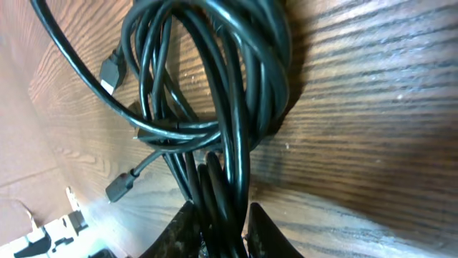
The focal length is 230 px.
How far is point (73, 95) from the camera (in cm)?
30.5
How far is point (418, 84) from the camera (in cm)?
6.2
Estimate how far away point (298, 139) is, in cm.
9.4
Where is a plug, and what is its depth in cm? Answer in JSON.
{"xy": [113, 69], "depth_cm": 16.8}
